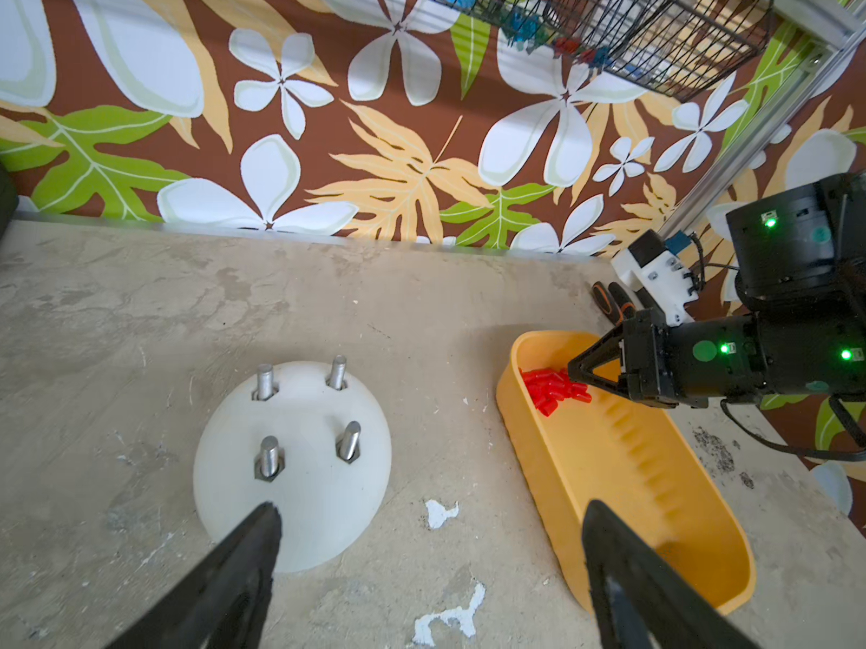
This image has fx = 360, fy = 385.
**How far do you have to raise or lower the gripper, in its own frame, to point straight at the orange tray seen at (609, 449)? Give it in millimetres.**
Down 213 millimetres.

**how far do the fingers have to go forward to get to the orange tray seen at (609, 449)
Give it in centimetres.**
Around 23.4 centimetres.

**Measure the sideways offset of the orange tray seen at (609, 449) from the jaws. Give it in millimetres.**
Right 193 millimetres.

